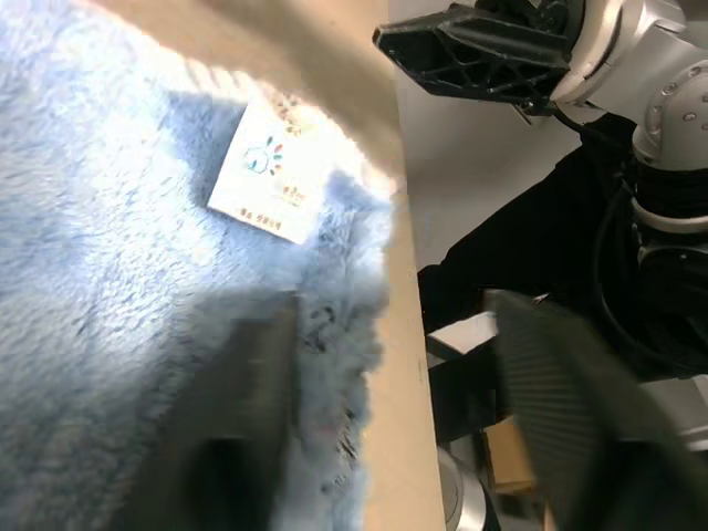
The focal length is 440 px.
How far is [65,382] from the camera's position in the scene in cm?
7.9

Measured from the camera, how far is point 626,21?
0.611 feet

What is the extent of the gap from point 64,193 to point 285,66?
0.163 m

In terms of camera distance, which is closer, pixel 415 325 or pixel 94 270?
pixel 94 270

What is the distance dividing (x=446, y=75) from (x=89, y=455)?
0.165m

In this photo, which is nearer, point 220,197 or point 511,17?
point 220,197

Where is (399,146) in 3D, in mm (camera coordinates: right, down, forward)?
(30, -80, 288)

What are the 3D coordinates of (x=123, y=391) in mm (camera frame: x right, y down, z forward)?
(-45, 24, 85)

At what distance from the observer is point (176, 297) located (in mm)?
100

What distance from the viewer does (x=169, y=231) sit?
10.5cm

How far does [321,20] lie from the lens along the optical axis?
302 mm

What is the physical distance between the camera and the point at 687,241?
247mm

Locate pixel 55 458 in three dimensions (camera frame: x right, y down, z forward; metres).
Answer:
(-0.051, 0.033, 0.074)

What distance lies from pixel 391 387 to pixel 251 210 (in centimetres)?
9.0

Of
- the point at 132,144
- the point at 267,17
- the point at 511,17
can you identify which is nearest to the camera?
the point at 132,144

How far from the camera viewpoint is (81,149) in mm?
96

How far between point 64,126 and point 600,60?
20.7 centimetres

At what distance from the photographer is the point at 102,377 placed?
3.28 inches

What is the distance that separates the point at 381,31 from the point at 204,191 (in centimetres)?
8.9

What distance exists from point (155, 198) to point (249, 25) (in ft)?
0.525

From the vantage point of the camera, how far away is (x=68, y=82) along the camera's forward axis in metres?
0.098

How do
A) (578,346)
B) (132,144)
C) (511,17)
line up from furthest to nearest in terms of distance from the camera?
(511,17), (132,144), (578,346)

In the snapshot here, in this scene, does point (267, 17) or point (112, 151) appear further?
point (267, 17)
